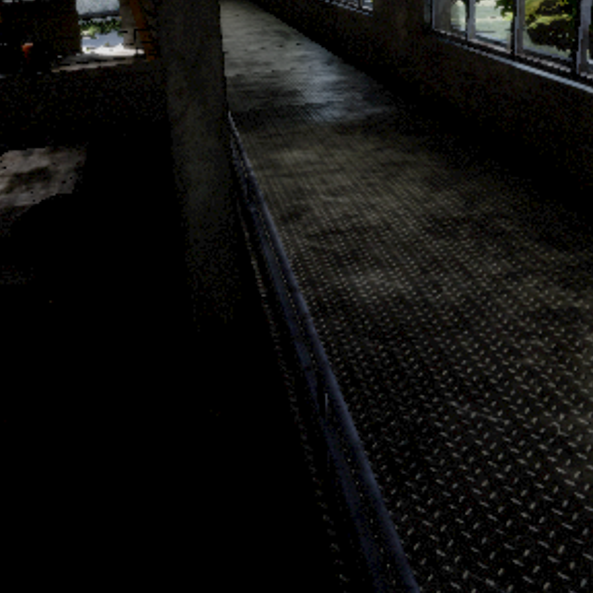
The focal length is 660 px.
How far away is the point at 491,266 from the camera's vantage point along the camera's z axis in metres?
4.71

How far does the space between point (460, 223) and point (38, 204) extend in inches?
513

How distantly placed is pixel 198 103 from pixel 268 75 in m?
6.20

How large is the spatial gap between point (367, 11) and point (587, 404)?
779cm

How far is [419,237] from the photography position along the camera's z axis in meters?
5.11

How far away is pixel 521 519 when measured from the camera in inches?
117

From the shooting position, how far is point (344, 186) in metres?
6.06

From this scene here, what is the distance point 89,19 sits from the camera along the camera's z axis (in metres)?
57.1

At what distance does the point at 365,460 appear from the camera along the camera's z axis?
2.25 meters

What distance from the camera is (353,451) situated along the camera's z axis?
7.47ft

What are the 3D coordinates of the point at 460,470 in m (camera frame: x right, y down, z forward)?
(0.65, 0.68, 3.17)

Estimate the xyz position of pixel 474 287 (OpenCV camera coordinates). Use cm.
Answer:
(107, -11, 448)

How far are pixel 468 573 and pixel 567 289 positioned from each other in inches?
87.8

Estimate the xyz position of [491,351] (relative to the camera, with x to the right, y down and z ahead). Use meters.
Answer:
(0.99, 0.24, 3.91)

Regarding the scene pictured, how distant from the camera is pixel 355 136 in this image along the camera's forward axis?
734cm

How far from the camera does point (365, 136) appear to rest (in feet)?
24.0
